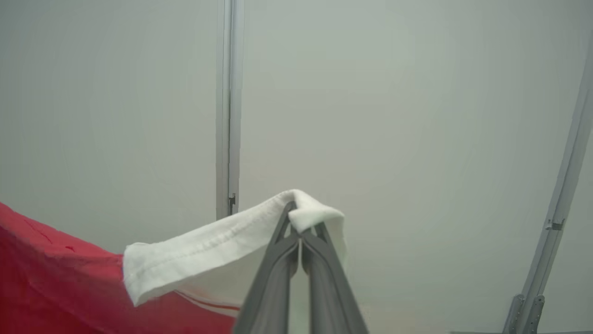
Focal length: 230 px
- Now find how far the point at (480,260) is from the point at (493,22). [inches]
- 27.8 in.
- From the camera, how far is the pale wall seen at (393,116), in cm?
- 65.2 cm.
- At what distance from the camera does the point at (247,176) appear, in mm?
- 695 mm.
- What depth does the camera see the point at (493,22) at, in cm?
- 59.2 cm.
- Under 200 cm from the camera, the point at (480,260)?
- Yep.
